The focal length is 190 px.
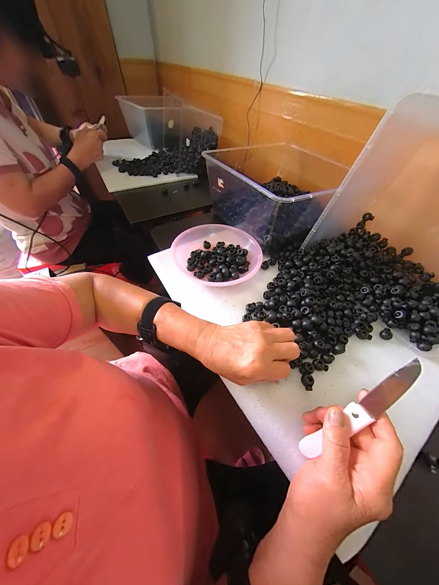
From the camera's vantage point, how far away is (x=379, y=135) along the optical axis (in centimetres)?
30.9

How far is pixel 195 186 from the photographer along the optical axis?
0.699 m

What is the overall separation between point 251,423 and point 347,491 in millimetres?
121

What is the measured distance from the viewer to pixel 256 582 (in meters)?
0.186

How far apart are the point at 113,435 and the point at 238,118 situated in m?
1.020

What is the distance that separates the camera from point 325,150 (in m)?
0.539

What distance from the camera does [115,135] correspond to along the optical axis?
3.090 ft

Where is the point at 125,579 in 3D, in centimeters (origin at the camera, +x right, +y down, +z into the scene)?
(-6.9, 20.8, 14.1)

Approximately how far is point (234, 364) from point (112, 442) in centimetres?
14.1

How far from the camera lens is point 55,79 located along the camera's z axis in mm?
713

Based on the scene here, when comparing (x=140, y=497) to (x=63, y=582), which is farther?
(x=140, y=497)

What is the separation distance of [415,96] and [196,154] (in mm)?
639

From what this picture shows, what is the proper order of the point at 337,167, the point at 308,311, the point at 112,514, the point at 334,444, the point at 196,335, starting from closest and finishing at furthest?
the point at 112,514 → the point at 334,444 → the point at 196,335 → the point at 308,311 → the point at 337,167

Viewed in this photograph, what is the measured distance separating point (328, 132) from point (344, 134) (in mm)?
42

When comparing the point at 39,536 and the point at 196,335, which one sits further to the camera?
the point at 196,335

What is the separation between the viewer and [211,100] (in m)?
0.954

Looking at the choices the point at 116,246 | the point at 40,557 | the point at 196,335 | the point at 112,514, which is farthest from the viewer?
the point at 116,246

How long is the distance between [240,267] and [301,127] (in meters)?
0.500

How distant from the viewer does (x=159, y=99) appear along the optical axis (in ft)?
3.210

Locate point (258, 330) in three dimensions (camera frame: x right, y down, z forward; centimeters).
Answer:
(5.1, 5.0, 25.3)

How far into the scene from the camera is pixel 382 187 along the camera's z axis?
41.6 centimetres

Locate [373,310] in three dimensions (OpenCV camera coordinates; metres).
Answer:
(0.291, 0.034, 0.366)

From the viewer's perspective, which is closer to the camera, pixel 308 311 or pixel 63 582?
pixel 63 582
